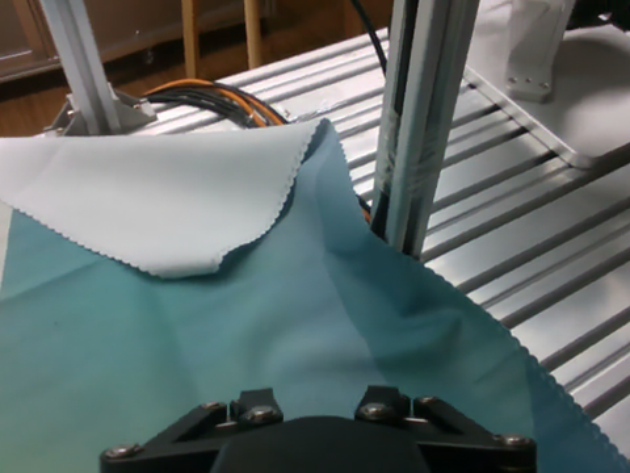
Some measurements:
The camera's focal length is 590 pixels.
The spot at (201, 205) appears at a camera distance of 0.505 meters.
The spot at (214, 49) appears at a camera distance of 2.065 meters.
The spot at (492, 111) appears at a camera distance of 0.613 meters.
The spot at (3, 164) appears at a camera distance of 0.529 meters.
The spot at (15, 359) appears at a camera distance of 0.417 meters.
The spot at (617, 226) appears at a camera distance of 0.507 meters.
